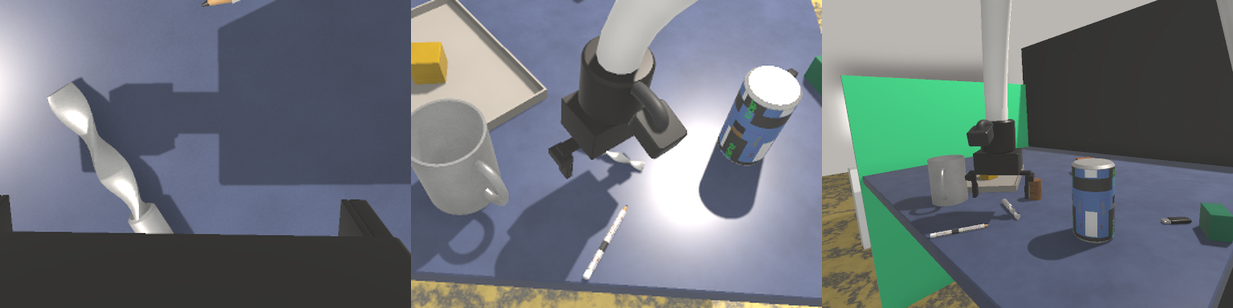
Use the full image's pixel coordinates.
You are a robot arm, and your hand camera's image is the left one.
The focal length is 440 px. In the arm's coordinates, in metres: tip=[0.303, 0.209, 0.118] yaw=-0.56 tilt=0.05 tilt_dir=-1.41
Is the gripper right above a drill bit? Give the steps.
Drill bit: pixel (106, 159)
Spot straight below the gripper: (178, 172)
Error right in the picture ≈ -0.026 m
Error up in the picture ≈ 0.009 m
Picture right, in the arm's axes = (cos(yaw), sin(yaw)) = (cos(-0.56), sin(-0.56)) = (0.847, -0.531)
Picture up, in the arm's axes = (-sin(yaw), cos(yaw)) = (0.531, 0.847)
Move = error right × picture right + error up × picture up = -0.026 × (0.847, -0.531) + 0.009 × (0.531, 0.847) = (-0.017, 0.021) m
Target = tip + move = (0.303, 0.209) + (-0.017, 0.021) = (0.286, 0.230) m
Distance to move = √((-0.017)² + 0.021²) = 0.027 m
Lined up (within 0.02 m)? 0.027 ≥ 0.02, so no
